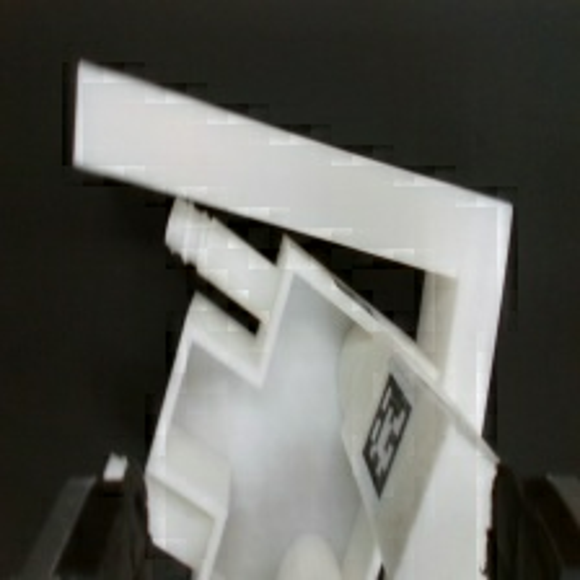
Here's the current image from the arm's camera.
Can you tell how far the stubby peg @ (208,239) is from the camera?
6.5 inches
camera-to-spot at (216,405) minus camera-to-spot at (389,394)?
1.9 inches
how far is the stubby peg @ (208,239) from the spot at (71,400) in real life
3.1 inches
